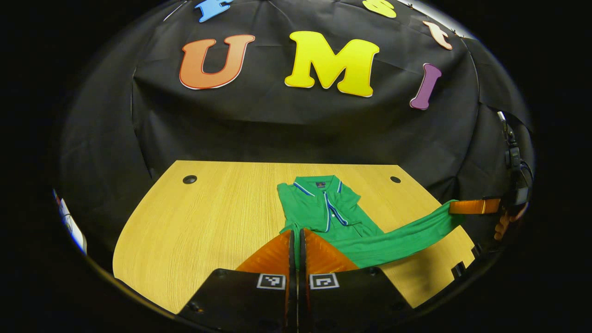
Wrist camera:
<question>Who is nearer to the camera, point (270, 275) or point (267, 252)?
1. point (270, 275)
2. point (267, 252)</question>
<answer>1.</answer>
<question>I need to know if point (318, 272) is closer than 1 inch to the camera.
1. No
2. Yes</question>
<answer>1.</answer>
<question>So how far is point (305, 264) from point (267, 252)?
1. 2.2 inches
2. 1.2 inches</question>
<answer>2.</answer>
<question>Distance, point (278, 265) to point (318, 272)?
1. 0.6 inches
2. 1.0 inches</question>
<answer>2.</answer>
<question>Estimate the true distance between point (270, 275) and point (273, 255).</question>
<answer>1.1 inches</answer>
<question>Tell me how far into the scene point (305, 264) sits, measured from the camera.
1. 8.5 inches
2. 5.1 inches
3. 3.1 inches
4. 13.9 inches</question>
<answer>3.</answer>
